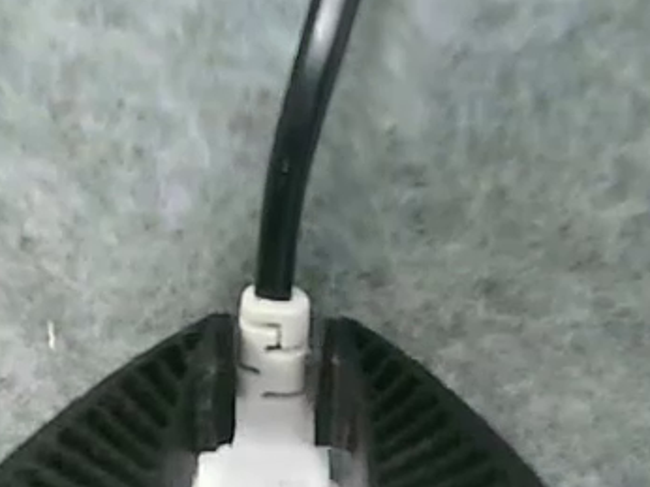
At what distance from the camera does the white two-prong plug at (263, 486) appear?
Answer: around 13.0 cm
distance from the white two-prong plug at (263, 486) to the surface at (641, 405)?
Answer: around 6.0 cm
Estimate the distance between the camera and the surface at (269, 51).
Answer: around 11.2 cm
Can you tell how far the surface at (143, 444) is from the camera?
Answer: around 10.1 cm
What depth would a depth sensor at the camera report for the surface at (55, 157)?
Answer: around 11.5 cm
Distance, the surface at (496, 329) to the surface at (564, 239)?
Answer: around 1.7 cm
